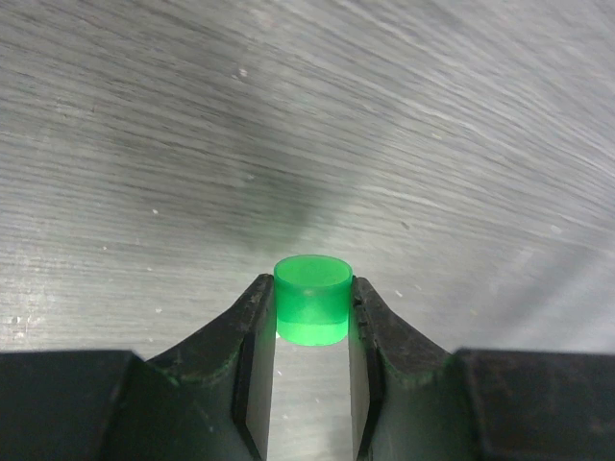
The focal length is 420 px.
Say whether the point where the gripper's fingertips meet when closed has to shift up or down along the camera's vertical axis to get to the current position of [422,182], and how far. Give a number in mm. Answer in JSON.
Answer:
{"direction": "up", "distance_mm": 39}

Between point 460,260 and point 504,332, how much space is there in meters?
0.132

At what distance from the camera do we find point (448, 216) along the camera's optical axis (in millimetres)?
194

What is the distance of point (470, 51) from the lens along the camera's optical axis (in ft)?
0.452

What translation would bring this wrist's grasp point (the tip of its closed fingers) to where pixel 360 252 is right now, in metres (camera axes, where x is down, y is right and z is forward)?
(-0.009, 0.023, 0.038)

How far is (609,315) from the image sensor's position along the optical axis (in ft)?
1.267

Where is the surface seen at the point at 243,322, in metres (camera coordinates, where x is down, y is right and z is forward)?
(0.021, -0.015, 0.096)

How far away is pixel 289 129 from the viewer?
13.4 centimetres

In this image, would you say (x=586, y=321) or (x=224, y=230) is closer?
(x=224, y=230)

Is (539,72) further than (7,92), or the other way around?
(539,72)

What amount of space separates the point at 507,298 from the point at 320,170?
0.195 meters

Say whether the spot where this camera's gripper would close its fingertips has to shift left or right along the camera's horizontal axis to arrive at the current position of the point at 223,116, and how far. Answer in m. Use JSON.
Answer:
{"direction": "left", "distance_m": 0.025}

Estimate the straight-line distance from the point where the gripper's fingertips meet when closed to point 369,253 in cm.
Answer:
5.0

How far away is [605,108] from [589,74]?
0.027 meters

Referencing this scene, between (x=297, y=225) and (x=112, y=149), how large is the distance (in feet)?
0.233

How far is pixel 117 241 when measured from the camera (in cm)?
13.8

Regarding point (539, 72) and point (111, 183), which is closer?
point (111, 183)

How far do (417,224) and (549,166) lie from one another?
0.072m

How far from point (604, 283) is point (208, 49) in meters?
0.354

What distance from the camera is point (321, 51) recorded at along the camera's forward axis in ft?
0.394

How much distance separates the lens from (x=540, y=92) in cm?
16.2

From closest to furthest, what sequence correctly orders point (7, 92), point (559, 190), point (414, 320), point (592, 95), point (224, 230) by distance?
point (7, 92) → point (224, 230) → point (592, 95) → point (559, 190) → point (414, 320)

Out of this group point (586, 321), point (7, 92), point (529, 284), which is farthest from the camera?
point (586, 321)

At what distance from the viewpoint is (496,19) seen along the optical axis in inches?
5.25

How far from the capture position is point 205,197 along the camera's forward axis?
0.139m

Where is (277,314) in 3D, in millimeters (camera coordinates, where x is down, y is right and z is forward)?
(29, -10, 141)

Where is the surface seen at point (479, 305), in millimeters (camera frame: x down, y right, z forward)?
(49, 112, 268)
